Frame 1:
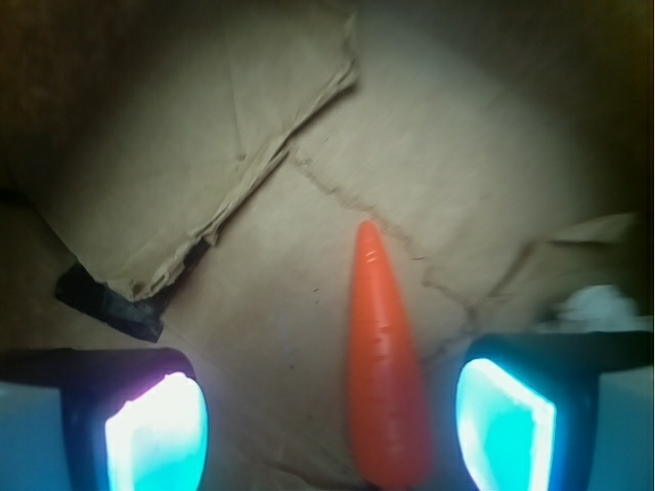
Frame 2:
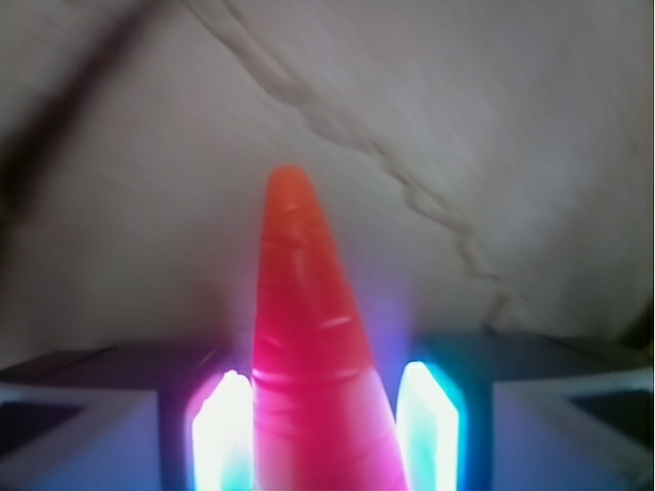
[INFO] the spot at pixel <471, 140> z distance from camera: 6.5cm.
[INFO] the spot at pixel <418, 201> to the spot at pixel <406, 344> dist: 3.0cm.
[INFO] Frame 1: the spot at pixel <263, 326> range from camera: 14.7cm.
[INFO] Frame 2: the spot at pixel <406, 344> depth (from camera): 7.1cm.
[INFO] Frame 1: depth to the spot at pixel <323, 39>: 14.9cm.
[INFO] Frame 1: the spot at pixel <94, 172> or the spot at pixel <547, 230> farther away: The spot at pixel <94, 172>.
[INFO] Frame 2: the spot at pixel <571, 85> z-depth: 6.1cm.
